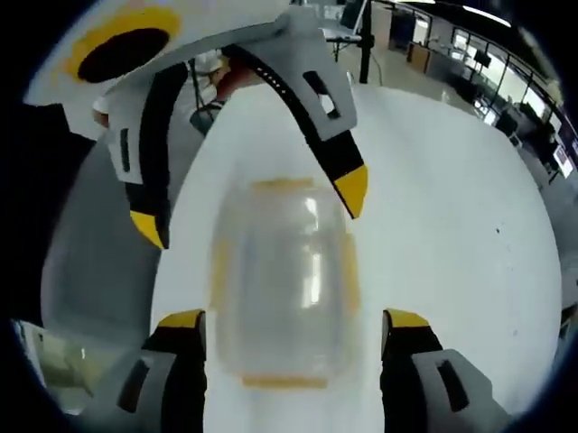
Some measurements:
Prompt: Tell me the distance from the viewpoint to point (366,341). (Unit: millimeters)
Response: Approximately 169 millimeters.

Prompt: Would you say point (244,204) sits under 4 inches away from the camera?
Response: No.

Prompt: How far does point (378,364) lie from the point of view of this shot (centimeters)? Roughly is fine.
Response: Approximately 15 centimeters.

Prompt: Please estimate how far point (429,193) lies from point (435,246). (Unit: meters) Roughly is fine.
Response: Approximately 0.09 meters.

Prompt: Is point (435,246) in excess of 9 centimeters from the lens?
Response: Yes.

